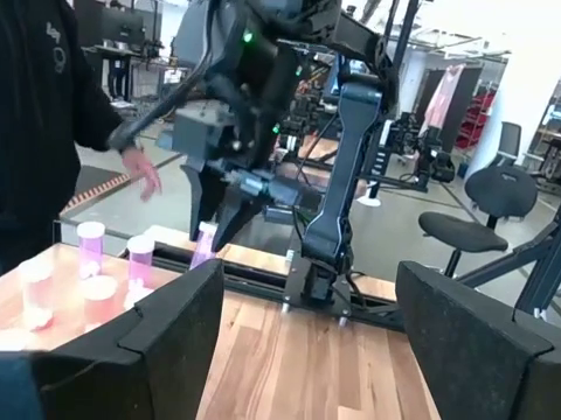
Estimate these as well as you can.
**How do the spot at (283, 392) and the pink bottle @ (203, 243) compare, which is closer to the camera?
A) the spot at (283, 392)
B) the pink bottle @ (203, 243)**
B

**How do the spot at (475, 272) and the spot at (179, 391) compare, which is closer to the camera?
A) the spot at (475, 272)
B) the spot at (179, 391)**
B

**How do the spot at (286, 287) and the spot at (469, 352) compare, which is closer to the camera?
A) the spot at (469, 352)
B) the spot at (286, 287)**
A

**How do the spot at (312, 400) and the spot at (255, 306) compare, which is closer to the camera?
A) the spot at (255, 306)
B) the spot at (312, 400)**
B

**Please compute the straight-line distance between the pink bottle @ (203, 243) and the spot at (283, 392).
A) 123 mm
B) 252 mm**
B

